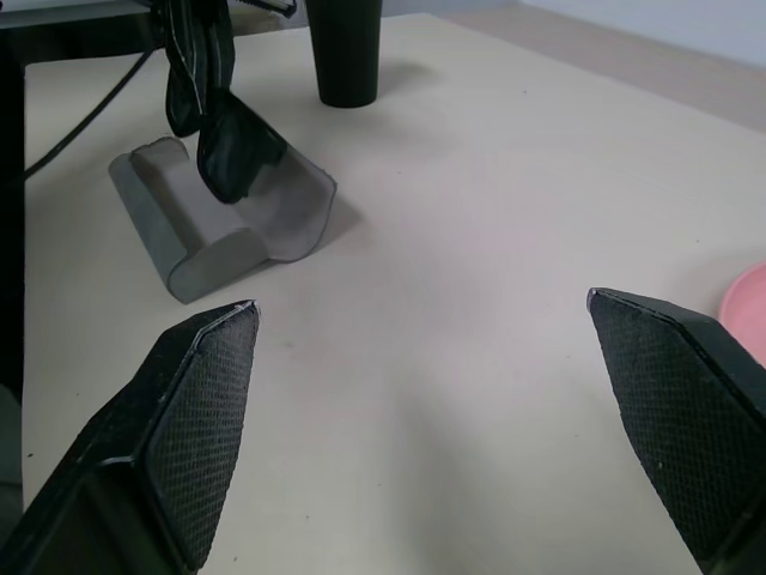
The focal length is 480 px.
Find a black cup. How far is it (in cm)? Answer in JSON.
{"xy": [344, 24], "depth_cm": 41.7}
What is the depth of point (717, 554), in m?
0.06
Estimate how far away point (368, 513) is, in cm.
17.3
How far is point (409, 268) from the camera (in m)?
0.28
